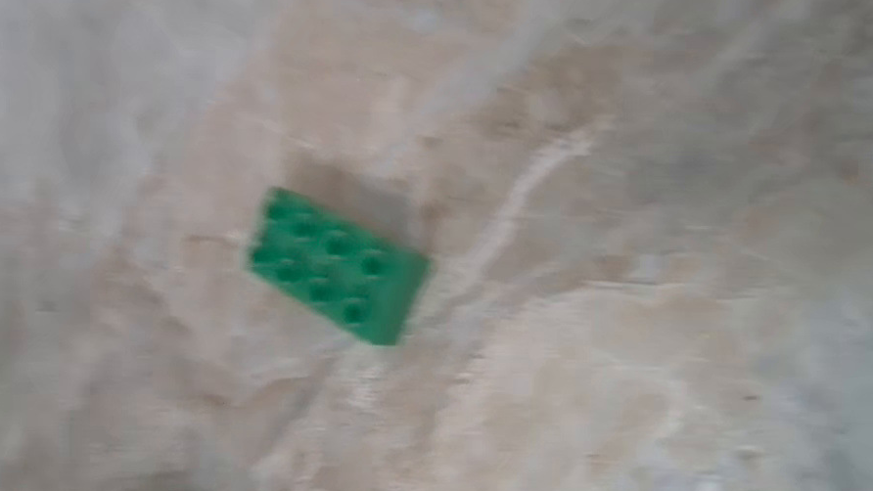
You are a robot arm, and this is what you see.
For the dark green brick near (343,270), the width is 0.034 meters.
